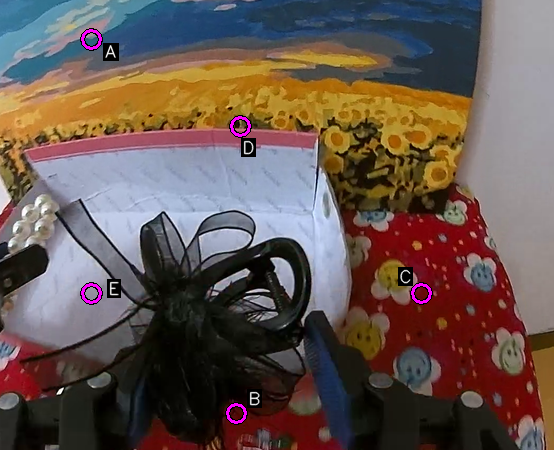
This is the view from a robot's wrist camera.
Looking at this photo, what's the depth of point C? 0.226 meters
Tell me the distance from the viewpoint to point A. 0.194 meters
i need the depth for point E 0.225 meters
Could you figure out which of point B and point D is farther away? Point D
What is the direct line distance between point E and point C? 0.259 meters
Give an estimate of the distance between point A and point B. 0.291 meters
